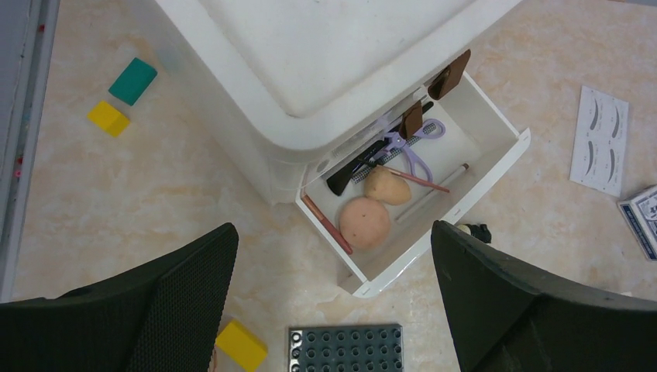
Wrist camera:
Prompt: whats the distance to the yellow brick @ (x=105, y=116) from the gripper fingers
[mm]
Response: 327

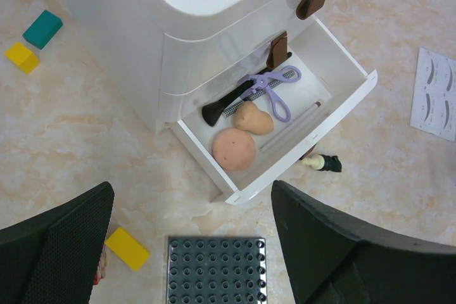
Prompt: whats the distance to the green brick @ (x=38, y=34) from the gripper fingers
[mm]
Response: 345

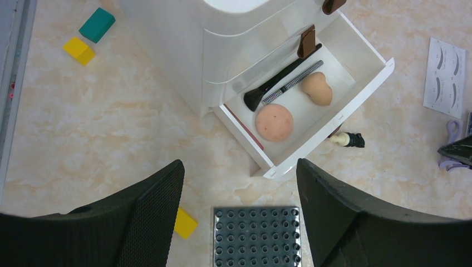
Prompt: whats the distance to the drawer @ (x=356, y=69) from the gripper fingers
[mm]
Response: 342

